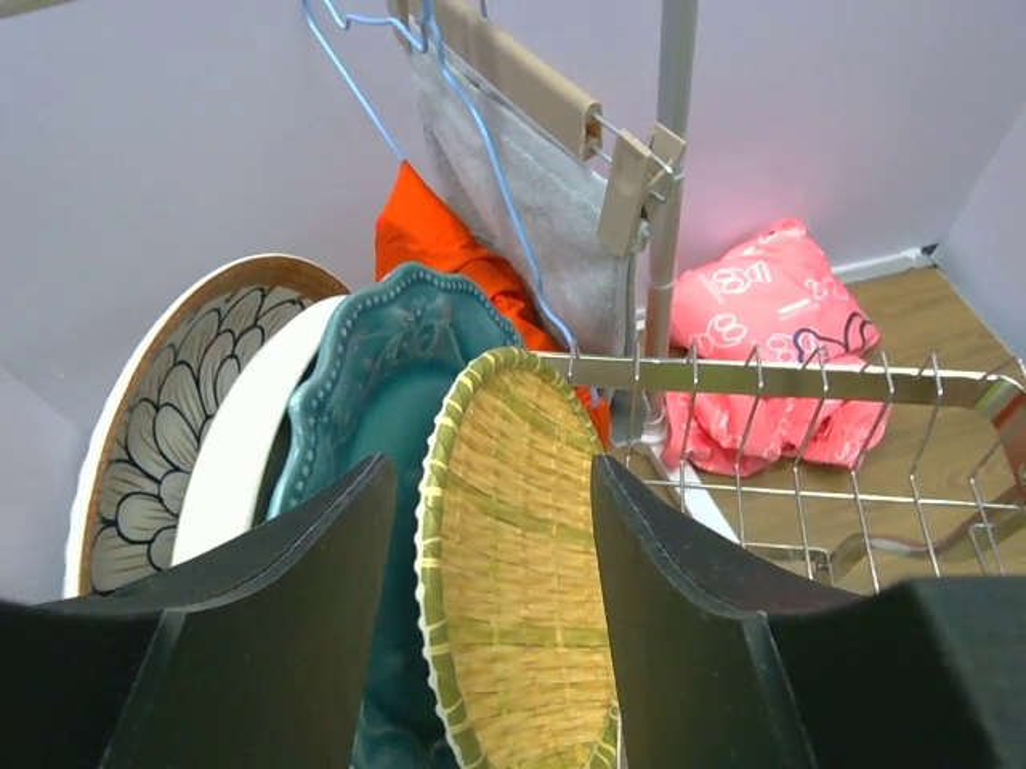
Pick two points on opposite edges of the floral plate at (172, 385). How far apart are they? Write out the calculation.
Real size ≈ 12.6 cm
Edges: (64, 591), (284, 254)
Size in the image = √((284 − 64)² + (591 − 254)²) = 402 px
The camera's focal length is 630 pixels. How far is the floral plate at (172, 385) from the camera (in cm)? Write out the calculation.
Distance from the camera = focal length × real size / size in the image = 630 × 12.6 / 402 = 19.7 cm
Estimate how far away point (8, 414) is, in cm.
68.3
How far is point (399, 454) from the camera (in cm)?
22.1
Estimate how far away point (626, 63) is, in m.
0.58
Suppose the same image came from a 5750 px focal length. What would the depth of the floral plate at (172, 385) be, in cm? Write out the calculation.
Distance from the camera = focal length × real size / size in the image = 5750 × 12.6 / 402 = 180.2 cm
